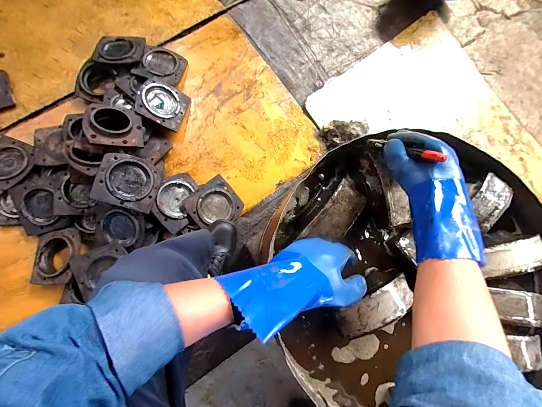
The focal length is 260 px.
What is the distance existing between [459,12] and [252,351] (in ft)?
5.169

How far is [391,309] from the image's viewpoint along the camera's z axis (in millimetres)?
454

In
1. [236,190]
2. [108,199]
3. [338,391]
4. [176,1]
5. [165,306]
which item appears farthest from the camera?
[176,1]

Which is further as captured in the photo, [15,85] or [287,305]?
[15,85]

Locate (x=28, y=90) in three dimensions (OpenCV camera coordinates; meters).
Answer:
(-1.028, -0.477, 1.055)

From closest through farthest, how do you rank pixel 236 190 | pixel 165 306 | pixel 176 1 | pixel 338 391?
1. pixel 165 306
2. pixel 338 391
3. pixel 236 190
4. pixel 176 1

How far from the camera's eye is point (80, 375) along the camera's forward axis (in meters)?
0.208

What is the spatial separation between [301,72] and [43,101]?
3.538 ft

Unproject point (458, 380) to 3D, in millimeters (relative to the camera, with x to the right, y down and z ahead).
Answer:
(156, 147, 216)

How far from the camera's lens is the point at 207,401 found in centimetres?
76.3

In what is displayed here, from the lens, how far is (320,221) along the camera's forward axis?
18.03 inches

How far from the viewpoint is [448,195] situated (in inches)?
13.31

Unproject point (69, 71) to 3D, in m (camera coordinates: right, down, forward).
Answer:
(-0.839, -0.547, 1.041)

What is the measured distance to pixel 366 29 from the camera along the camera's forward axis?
3.443 feet

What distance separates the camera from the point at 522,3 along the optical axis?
45.28 inches

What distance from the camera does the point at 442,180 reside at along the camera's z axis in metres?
0.351

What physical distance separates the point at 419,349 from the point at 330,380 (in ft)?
0.980

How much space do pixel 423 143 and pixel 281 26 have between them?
0.911 meters

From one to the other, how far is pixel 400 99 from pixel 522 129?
48.7cm

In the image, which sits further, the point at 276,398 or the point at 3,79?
the point at 3,79

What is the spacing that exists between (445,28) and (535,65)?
0.419m

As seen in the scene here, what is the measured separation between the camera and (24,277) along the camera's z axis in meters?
0.895

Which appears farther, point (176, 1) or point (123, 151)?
point (176, 1)
